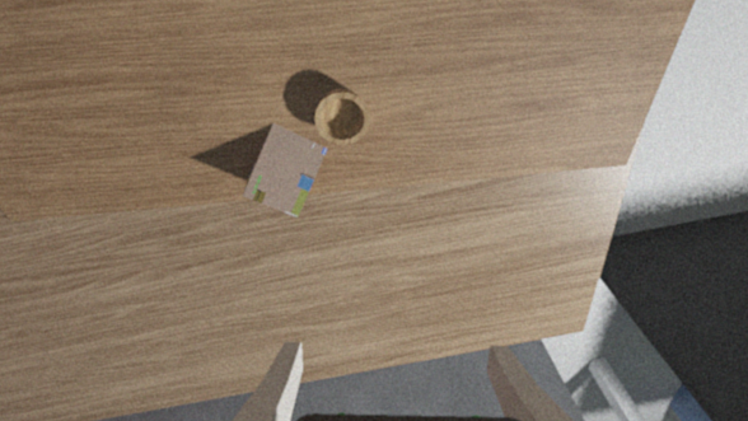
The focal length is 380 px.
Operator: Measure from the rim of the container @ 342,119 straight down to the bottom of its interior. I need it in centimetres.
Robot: 1.2
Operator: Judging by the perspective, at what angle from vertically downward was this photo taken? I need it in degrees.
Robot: 37
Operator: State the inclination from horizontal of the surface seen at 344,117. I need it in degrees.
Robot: 0
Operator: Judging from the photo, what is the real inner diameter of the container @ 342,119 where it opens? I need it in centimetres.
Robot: 3.0
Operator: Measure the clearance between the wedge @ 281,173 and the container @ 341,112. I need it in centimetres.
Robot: 1.5
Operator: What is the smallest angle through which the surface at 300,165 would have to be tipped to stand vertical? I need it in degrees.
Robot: 60
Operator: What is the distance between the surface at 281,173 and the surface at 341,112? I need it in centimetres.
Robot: 6.2
